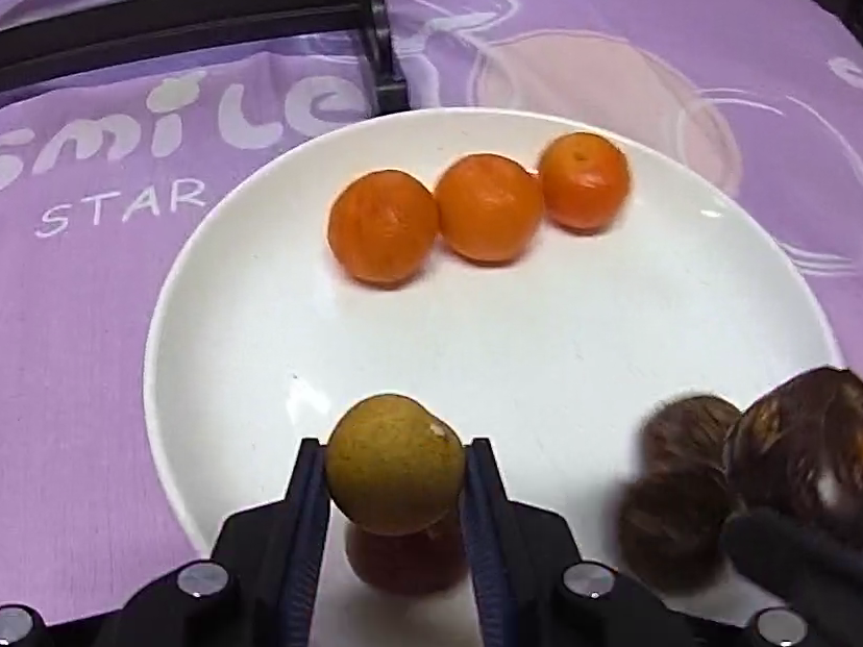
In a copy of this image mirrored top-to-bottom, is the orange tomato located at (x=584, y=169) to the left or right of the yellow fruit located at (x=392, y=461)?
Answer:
right
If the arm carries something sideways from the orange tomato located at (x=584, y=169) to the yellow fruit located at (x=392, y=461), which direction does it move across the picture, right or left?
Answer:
left
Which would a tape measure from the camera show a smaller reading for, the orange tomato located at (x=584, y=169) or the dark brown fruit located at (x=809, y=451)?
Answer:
the dark brown fruit
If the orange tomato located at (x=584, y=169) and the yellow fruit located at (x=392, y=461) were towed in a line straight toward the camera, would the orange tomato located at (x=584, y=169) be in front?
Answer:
no
